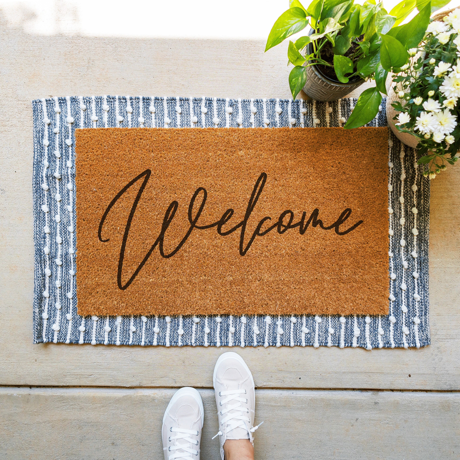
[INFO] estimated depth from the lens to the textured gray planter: 87.2 centimetres
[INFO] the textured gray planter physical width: 15.7 centimetres
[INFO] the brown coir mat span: 74.7 centimetres
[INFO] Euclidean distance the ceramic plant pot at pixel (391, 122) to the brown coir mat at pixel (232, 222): 44.5 centimetres
